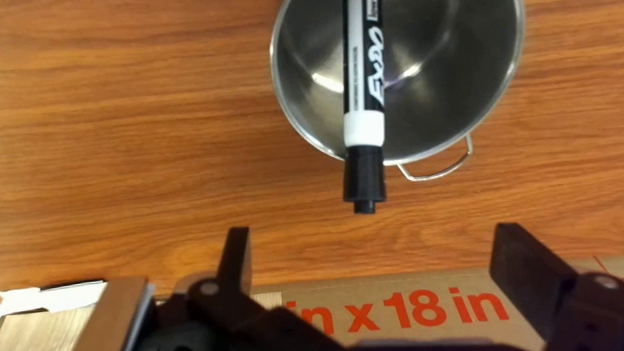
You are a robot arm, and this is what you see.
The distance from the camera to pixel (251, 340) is 0.087 m.
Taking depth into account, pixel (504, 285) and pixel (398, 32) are 0.124 m apart.
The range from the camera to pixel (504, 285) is 0.155 m.
